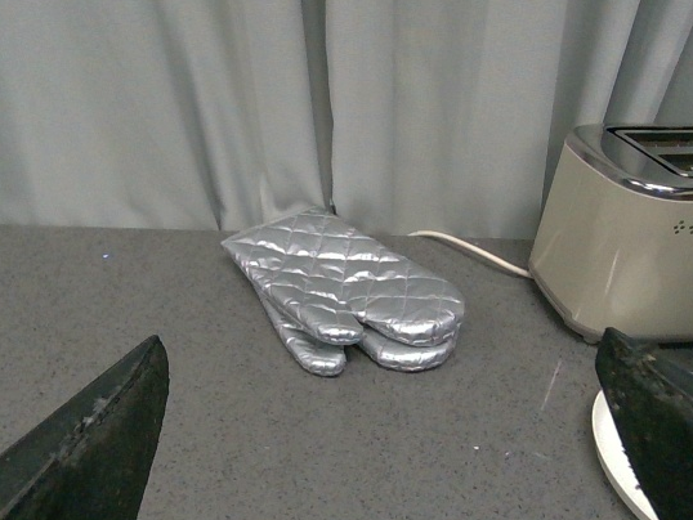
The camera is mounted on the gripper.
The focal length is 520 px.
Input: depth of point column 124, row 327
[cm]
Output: 51.3 cm
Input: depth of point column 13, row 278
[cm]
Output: 57.0 cm
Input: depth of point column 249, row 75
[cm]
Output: 57.5 cm
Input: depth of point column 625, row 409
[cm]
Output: 9.2 cm
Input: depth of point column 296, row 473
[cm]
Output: 38.7 cm
